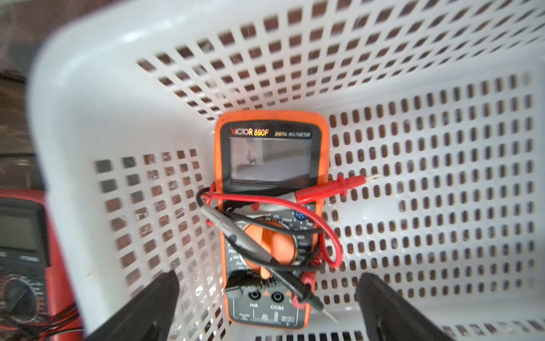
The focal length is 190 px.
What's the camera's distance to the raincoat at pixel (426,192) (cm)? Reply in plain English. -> I can't see the raincoat here.
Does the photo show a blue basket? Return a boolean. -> false
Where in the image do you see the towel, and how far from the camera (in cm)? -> No towel in view, so I can't say.
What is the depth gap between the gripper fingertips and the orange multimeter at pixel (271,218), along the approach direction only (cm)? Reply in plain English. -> 4.3 cm.
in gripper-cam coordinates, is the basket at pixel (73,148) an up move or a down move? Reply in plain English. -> The gripper should go up.
